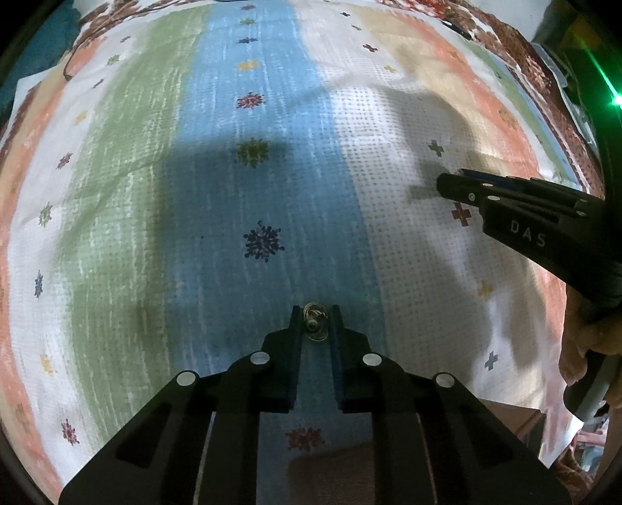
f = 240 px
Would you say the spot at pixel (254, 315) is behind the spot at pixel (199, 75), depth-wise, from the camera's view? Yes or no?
No
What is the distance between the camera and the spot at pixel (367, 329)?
125 mm
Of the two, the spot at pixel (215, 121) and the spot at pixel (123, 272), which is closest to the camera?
The spot at pixel (123, 272)
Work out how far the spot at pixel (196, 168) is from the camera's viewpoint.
128 mm
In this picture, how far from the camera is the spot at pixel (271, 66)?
160 mm
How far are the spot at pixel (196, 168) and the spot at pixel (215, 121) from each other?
41 mm
